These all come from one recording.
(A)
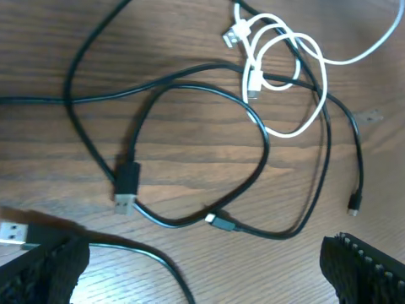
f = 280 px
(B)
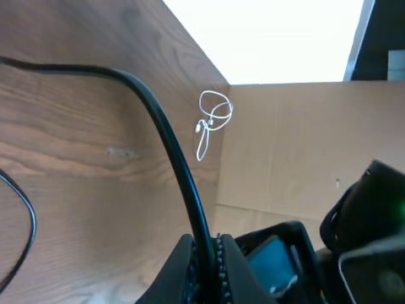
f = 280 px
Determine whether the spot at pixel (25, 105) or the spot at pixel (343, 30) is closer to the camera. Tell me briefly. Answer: The spot at pixel (25, 105).
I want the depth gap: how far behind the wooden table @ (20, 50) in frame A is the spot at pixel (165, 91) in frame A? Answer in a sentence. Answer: I'd say 43 mm.
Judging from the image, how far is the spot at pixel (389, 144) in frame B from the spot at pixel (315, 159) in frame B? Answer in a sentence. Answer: I'd say 202 mm.
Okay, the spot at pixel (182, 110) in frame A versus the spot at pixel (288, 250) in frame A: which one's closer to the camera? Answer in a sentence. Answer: The spot at pixel (182, 110) in frame A is closer to the camera.
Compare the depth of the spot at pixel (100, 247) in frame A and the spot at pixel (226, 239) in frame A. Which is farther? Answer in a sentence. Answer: The spot at pixel (226, 239) in frame A is further away.
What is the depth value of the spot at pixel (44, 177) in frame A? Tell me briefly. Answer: Close to 166 mm.
